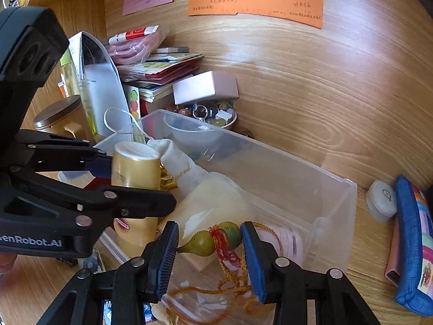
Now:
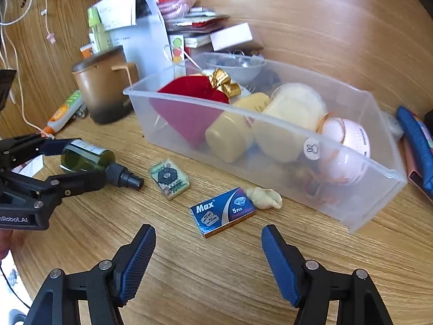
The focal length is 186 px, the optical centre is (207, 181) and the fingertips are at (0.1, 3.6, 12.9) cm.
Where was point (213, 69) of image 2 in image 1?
[165, 133]
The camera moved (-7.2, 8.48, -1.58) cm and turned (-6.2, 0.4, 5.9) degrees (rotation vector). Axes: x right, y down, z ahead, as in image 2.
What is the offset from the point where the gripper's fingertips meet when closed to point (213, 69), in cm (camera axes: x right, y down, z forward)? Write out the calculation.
Match in image 1: (165, 133)
Lens distortion: noticeable, but triangulation still works here
Corrected for the turn = (165, 133) rotated by (6.2, -0.4, -5.9) degrees = (156, 116)
Shift in x = 156 - 213 = -57 px
Pixels from centre = 156 - 207 = -51 px
Depth = (focal length * move right - pixels from centre * move ahead) / shift = (186 * (-7.2) - (-51) * (-1.58)) / (-57) = (-1339.2 - 80.58) / (-57) = -1419.78 / (-57) = 24.9 cm
Right of the camera ~ 0.9 cm
Down from the camera ~ -17.4 cm
From the fingertips = (right, down, depth) - fingertips = (0.9, -17.4, 24.9) - (0.1, 3.6, 12.9) = (0.8, -21.0, 12.0) cm
Is that point where the fingertips would close? no
